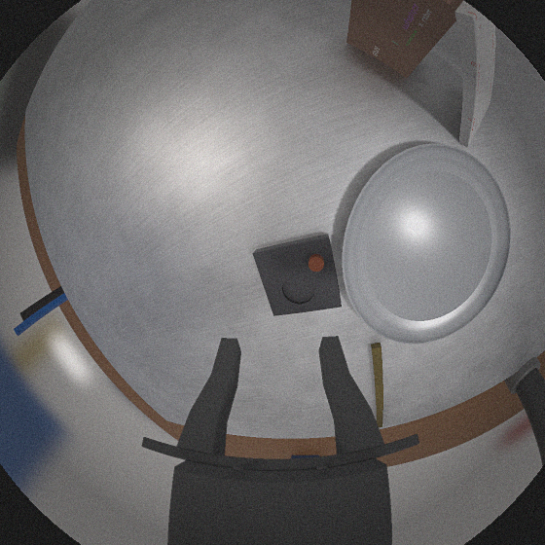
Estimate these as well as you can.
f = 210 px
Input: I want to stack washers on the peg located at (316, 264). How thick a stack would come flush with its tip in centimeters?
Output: around 0.7 cm
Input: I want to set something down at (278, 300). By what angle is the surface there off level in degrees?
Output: around 1 degree
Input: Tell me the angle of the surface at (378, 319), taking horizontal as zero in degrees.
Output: around 26 degrees
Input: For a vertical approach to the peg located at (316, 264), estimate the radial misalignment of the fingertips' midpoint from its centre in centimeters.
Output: around 3.5 cm
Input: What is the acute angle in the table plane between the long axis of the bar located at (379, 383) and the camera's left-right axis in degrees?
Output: around 68 degrees
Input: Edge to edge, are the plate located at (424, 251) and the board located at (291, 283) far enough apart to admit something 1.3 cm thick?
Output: no
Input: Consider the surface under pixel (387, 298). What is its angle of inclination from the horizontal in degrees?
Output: around 0 degrees
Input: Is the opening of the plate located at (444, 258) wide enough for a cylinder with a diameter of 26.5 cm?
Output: no
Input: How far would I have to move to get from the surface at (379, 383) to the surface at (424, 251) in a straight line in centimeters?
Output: around 16.9 cm
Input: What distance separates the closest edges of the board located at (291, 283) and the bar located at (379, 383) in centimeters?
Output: around 6.7 cm
